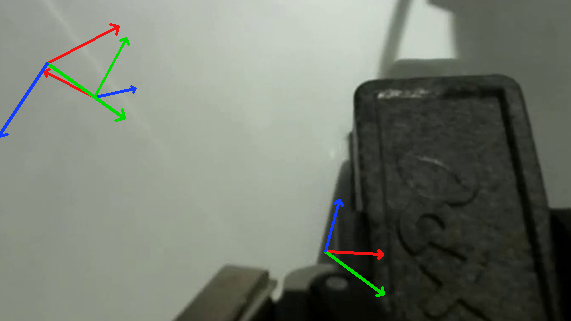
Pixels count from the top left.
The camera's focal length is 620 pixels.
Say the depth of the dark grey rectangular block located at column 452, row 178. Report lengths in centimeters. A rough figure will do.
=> 16cm
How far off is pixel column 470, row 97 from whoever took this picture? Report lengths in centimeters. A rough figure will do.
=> 17cm
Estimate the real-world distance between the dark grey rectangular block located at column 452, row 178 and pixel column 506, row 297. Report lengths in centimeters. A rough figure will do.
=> 3cm
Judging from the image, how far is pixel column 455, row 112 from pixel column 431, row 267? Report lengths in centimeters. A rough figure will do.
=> 5cm
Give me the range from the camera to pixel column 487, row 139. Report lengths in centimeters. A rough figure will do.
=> 17cm
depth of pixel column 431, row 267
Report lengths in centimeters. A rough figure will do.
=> 14cm
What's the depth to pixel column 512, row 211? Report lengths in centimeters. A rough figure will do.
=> 15cm
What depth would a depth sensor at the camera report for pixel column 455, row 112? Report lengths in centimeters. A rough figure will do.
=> 17cm
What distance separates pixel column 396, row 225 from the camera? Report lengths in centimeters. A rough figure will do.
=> 15cm
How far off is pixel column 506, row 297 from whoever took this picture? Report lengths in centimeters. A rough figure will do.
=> 14cm
